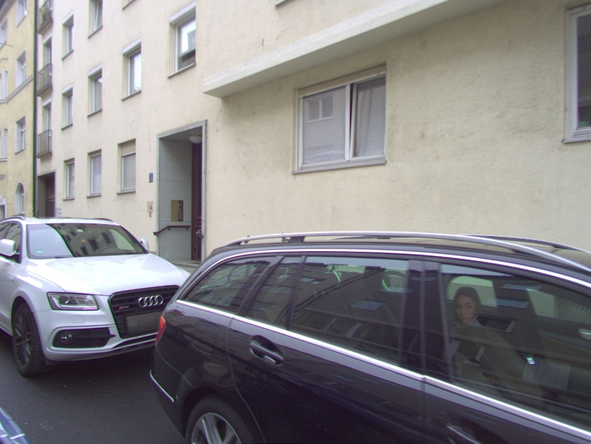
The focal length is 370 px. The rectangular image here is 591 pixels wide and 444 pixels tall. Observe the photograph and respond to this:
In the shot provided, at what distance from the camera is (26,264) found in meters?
3.89

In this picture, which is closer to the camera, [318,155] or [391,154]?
[391,154]

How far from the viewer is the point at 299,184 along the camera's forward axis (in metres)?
6.73

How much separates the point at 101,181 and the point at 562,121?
12.4m

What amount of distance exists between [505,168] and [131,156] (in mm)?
10301

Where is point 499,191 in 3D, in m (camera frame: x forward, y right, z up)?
(4.73, 2.55, 0.37)

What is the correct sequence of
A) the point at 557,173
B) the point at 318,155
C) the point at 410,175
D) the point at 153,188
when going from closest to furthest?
the point at 557,173
the point at 410,175
the point at 318,155
the point at 153,188

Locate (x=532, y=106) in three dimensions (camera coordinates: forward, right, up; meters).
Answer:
(4.54, 2.83, 1.35)

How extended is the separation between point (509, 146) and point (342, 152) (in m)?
2.55

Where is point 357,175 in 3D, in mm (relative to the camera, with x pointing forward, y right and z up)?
(5996, 985, 729)

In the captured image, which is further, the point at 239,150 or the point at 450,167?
the point at 239,150

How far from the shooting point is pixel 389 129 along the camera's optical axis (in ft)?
18.7

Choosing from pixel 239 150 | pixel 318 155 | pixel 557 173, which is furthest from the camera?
pixel 239 150

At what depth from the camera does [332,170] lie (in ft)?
20.7

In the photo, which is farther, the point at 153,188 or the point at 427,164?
the point at 153,188

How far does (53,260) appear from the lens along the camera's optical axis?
4005 mm

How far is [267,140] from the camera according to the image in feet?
23.9

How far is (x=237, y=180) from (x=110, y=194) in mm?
6093

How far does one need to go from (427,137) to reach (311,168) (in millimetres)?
2134

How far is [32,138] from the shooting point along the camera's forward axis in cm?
1711

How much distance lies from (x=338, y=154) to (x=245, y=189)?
221 centimetres

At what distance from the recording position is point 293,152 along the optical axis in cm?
686

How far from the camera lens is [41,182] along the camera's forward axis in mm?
16634
